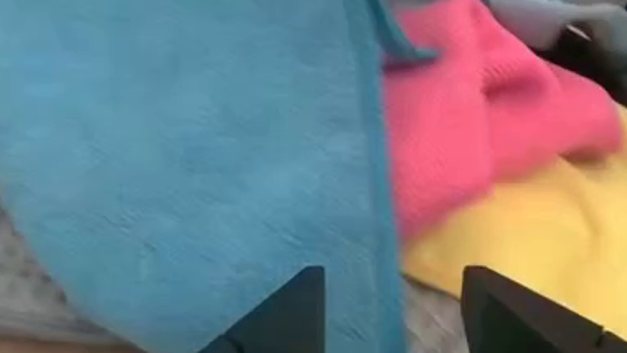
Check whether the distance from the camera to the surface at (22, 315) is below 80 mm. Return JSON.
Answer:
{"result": false}
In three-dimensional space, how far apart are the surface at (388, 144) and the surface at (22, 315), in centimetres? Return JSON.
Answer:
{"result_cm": 11.1}
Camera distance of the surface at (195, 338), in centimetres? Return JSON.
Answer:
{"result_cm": 12.8}
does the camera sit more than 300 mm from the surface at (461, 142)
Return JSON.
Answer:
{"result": false}
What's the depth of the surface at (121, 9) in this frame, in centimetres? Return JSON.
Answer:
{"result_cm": 16.7}
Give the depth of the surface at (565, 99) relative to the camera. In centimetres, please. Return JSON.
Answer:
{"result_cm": 18.9}
